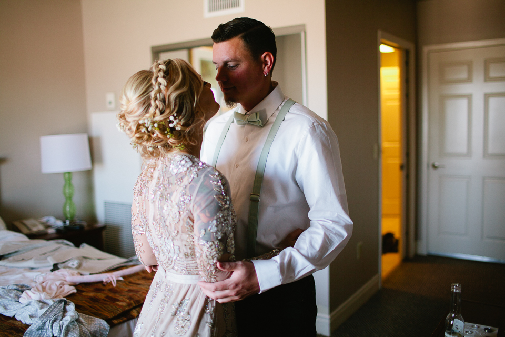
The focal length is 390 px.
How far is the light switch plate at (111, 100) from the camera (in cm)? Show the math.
Edges: (110, 92), (111, 110)
Real size ~ 18.1 cm
Apparent size = sqrt((111 - 110)**2 + (110 - 92)**2) = 18 px
Distance = focal length * real size / apparent size = 390 * 18.1 / 18 = 392.2 cm
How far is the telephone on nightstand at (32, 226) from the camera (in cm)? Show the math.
Edges: (12, 222), (48, 232)
Real size ~ 33.2 cm
Apparent size = sqrt((48 - 12)**2 + (232 - 222)**2) = 37 px
Distance = focal length * real size / apparent size = 390 * 33.2 / 37 = 349.9 cm
